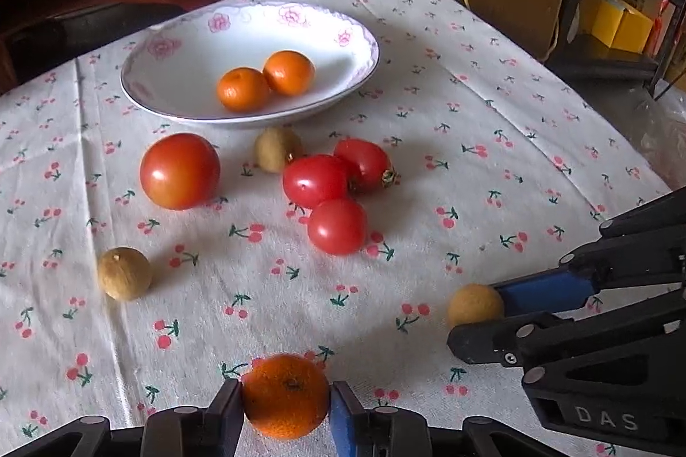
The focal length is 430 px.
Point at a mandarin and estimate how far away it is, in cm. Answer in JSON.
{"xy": [284, 392], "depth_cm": 14.0}
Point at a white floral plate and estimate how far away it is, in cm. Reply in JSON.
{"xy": [173, 71], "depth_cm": 29.3}
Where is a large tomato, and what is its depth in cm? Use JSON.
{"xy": [179, 172], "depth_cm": 20.6}
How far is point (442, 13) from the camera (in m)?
0.36
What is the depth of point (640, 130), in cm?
69.5
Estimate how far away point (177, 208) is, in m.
0.22
